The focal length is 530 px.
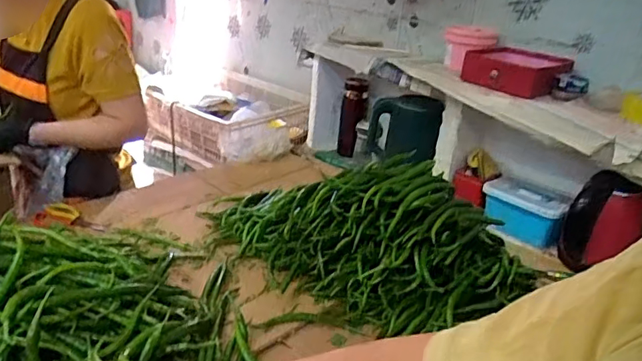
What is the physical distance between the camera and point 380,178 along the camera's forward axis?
90.2 centimetres

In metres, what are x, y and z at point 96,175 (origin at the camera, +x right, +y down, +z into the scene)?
(-0.538, -0.012, 1.261)

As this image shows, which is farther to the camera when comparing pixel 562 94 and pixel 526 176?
pixel 526 176

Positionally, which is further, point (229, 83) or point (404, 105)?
point (229, 83)

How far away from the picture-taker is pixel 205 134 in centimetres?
157.6

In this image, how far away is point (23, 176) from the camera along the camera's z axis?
1.225m

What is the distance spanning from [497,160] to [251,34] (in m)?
1.007

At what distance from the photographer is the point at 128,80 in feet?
3.672

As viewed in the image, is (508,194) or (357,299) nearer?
(357,299)

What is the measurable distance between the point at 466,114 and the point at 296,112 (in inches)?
23.99

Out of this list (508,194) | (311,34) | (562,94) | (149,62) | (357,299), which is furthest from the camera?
(149,62)

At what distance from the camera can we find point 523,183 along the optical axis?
1231mm

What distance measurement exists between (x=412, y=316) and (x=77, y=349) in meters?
0.489

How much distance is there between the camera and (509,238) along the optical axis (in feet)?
3.836

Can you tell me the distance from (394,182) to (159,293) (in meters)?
0.421

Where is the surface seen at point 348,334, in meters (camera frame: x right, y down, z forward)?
(0.047, 0.261, 0.888)

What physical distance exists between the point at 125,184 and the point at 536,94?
0.978 m

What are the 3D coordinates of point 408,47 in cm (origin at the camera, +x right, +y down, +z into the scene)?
(23.7, -36.0, 142.4)

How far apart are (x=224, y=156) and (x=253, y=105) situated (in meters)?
0.385

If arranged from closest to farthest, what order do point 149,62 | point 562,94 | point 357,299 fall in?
point 357,299 → point 562,94 → point 149,62

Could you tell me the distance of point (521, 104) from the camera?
3.394 ft

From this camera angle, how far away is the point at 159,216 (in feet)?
3.999

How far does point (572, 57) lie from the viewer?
43.80 inches
